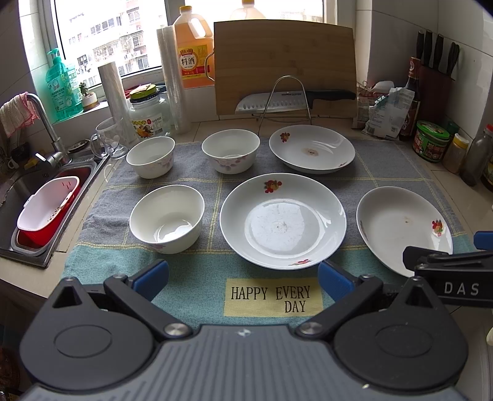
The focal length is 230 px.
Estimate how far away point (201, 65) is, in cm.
52.1
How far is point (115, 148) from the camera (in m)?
0.516
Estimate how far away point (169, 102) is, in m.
0.531
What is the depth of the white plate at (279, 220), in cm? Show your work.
Real size ≈ 18.0 cm
Edges: (219, 221), (346, 221)
Size in pixels = 346 - 219 = 127 px
Depth = focal length * real size / size in pixels = 230 * 18.0 / 127 = 32.6 cm
